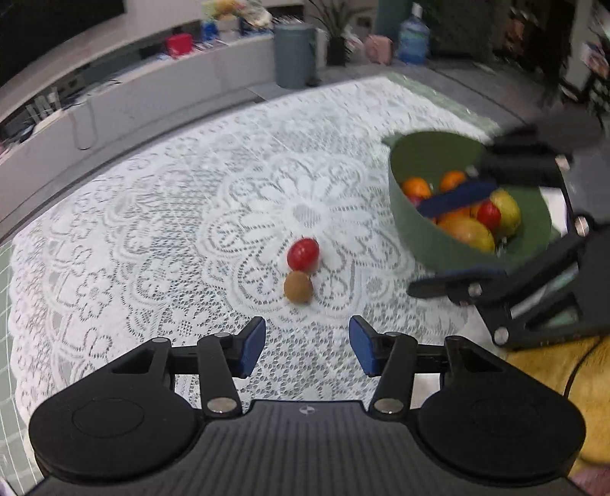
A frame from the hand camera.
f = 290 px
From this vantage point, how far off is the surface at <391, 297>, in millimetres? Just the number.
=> 264
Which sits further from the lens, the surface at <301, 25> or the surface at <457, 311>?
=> surface at <301, 25>
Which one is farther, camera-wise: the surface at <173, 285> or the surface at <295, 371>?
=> surface at <173, 285>
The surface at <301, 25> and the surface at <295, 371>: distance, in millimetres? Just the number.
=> 1660
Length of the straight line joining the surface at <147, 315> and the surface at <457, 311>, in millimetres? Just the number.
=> 312
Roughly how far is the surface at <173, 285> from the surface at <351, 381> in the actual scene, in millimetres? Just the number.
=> 198
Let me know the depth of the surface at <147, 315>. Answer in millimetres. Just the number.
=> 250
